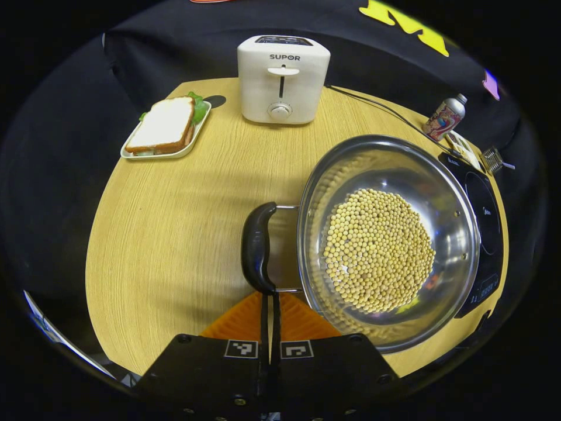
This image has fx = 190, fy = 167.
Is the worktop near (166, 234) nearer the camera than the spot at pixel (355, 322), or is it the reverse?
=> spot at pixel (355, 322)
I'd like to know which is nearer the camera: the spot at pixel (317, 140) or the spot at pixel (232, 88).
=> spot at pixel (317, 140)
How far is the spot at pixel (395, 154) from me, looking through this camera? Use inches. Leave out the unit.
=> 7.4
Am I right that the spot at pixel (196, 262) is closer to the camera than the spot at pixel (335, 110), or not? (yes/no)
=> Yes
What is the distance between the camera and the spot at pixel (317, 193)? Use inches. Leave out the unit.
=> 6.3
